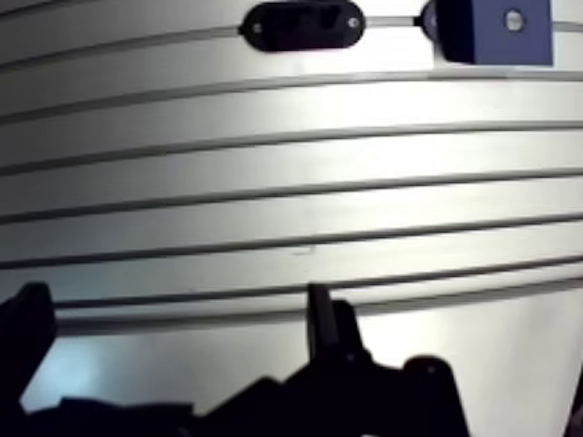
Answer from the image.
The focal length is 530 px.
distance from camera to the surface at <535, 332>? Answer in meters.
roughly 0.545 m
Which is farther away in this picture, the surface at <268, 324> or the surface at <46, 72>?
the surface at <268, 324>
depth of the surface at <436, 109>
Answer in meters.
roughly 0.469 m
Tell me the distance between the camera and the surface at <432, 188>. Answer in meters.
roughly 0.493 m
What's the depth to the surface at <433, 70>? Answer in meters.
roughly 0.463 m
